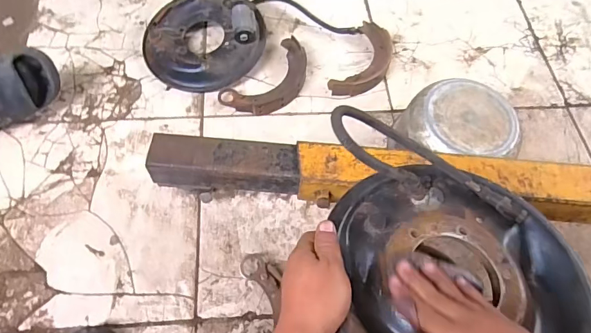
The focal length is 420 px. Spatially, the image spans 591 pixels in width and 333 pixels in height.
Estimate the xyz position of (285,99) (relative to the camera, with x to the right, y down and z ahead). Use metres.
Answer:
(-0.022, -0.140, 0.876)

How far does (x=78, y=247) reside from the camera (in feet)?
2.349

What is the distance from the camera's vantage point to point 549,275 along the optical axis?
0.439 meters

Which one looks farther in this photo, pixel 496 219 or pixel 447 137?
pixel 447 137

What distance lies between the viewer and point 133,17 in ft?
3.171

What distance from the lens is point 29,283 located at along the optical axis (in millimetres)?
685

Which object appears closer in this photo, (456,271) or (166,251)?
(456,271)

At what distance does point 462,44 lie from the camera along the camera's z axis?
38.98 inches

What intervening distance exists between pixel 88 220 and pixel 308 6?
69.7 centimetres

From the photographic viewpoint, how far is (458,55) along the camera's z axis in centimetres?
97.7

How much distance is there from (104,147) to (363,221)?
0.583 metres

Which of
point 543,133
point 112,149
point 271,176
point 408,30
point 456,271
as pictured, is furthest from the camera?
point 408,30

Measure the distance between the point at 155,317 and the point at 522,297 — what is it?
1.746 feet

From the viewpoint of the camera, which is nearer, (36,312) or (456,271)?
(456,271)

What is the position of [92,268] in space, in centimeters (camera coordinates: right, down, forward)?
(-34.4, 17.2, 70.0)

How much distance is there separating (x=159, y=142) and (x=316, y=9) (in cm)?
58.5

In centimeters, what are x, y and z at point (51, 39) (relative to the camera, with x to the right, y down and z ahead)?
(-54.6, -28.3, 92.3)

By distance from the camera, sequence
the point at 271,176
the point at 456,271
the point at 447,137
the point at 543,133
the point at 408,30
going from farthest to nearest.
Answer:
1. the point at 408,30
2. the point at 543,133
3. the point at 447,137
4. the point at 271,176
5. the point at 456,271

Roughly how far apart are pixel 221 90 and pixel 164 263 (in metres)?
0.370

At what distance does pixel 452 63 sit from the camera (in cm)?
96.4

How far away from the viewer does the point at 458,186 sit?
1.603ft

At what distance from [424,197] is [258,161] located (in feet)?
0.861

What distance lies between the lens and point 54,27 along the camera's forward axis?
0.936 meters
